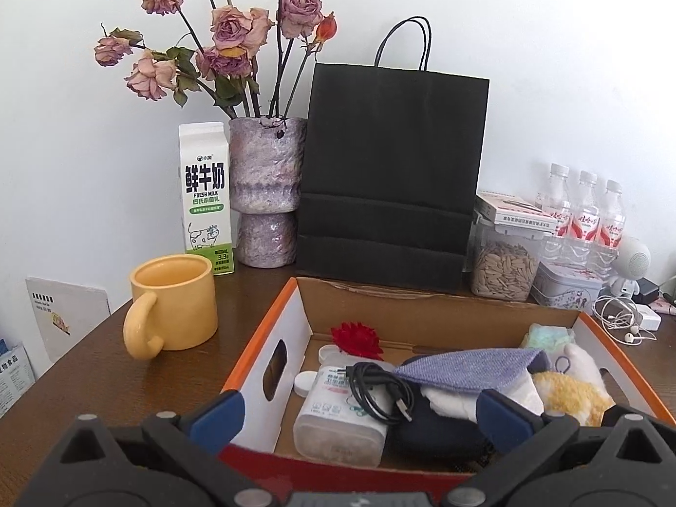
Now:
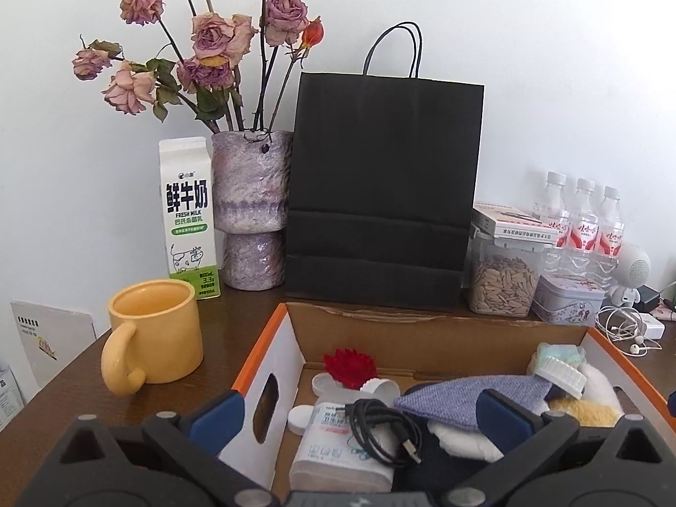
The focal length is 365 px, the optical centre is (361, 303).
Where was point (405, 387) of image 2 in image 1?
[404, 358]
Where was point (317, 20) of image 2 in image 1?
[331, 16]
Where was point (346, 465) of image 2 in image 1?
[345, 420]
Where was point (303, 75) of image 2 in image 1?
[317, 66]
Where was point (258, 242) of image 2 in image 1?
[272, 222]
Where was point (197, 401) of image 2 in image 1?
[212, 366]
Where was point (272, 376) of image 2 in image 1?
[281, 341]
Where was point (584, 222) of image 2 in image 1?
[585, 213]
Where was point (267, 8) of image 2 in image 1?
[283, 2]
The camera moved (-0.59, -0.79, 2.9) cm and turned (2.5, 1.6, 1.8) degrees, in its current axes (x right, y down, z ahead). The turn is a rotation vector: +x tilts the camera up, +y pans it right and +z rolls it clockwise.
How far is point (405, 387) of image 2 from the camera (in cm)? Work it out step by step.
In image 1: (404, 358)
Lens distortion: small
With the camera's turn undone = (404, 358) rotated by (-2.5, -1.6, -1.8) degrees = (396, 373)
Shift in y = 373 - 387 = -14 px
Pixels from centre = 373 - 303 = 70 px
Depth = (focal length * move down - pixels from centre * move ahead) / shift = (365 * (-0.79) - 70 * 2.9) / (-14) = (-288.35 - 203) / (-14) = -491.35 / (-14) = 35.1 cm
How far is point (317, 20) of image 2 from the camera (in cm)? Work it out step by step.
In image 1: (331, 16)
Lens distortion: too large to triangulate
Depth ~ 30.3 cm
